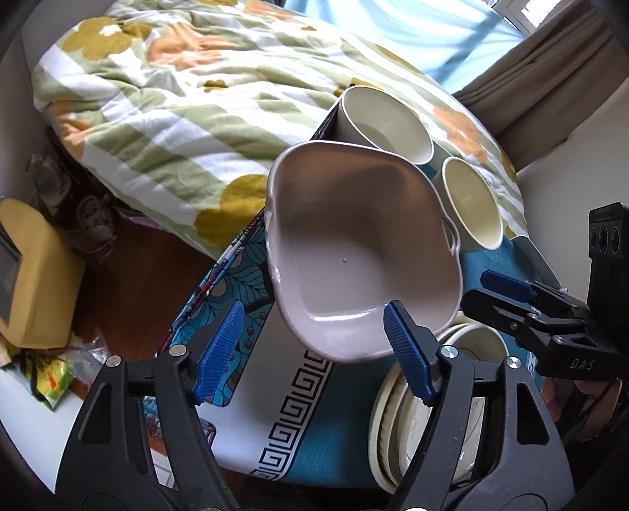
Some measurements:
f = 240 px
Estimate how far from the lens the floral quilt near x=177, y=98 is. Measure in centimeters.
45.1 cm or so.

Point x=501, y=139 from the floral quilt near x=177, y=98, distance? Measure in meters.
1.606 m

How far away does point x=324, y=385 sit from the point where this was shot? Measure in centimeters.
The depth is 17.8 cm.

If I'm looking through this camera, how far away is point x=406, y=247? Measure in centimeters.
22.5 cm, roughly.

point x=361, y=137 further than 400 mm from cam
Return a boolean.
false

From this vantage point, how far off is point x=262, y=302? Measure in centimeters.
I'd estimate 18.7 cm.

